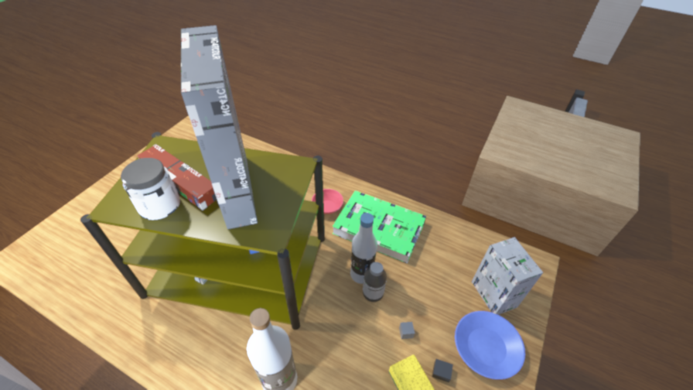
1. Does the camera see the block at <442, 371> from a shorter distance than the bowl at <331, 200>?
yep
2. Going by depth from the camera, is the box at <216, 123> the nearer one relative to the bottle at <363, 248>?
yep
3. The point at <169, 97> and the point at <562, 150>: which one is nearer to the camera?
the point at <562, 150>
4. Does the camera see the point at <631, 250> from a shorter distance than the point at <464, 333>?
nope
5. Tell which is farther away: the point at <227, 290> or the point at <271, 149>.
the point at <271, 149>
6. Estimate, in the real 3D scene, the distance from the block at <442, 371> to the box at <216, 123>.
68.3 centimeters
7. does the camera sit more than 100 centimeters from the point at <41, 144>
yep
